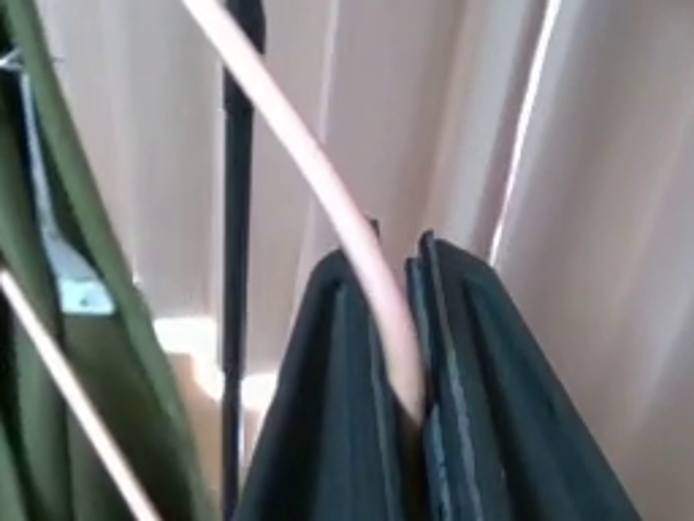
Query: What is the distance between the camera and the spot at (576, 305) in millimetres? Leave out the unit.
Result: 842
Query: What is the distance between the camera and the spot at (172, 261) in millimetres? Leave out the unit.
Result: 1279
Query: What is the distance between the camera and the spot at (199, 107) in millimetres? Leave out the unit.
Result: 1032
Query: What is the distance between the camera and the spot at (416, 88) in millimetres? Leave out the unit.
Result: 807
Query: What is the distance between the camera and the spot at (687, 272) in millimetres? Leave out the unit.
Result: 758
